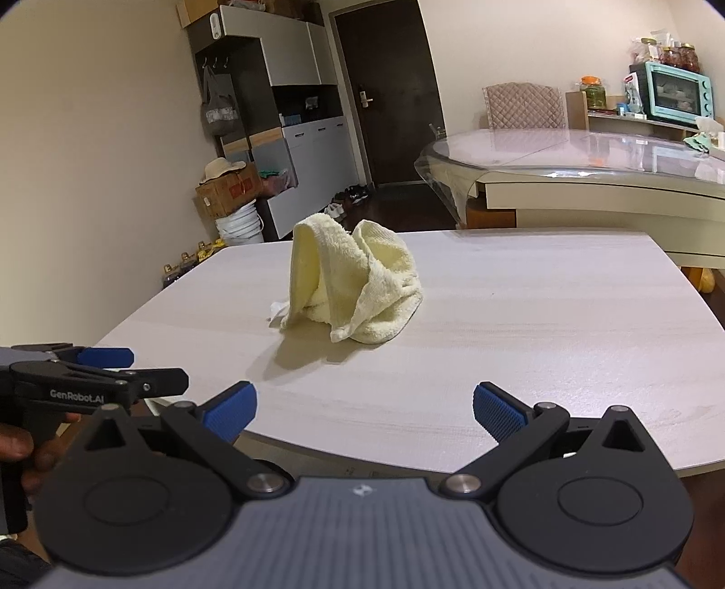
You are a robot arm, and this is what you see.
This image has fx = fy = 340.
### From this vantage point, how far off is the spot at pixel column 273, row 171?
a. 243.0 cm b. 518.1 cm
a.

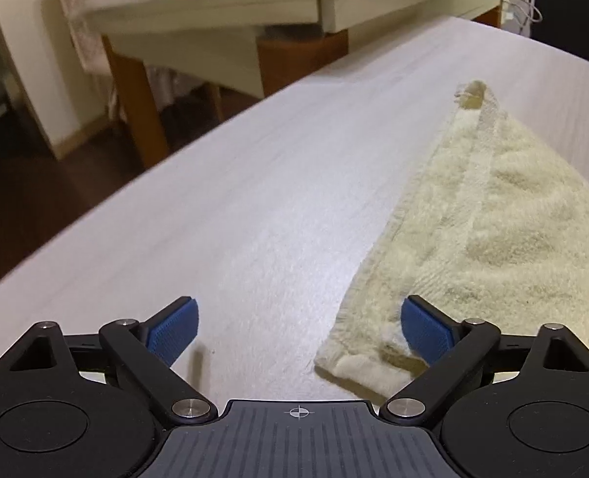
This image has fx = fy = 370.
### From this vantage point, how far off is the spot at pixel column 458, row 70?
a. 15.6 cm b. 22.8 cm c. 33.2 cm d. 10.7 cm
c.

